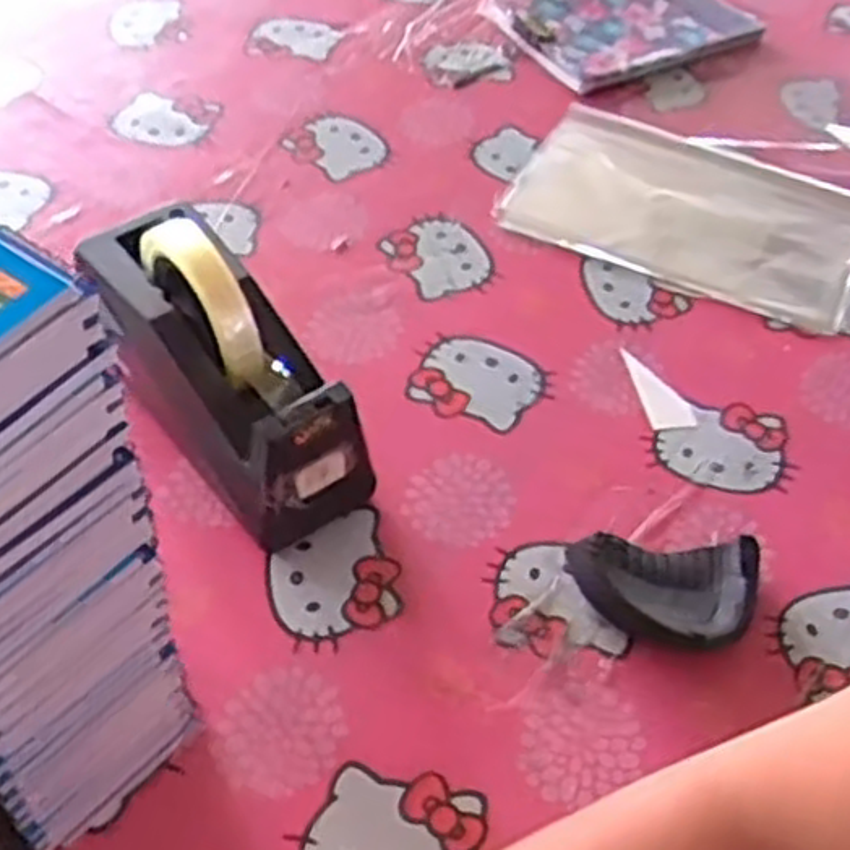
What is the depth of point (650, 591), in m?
0.57
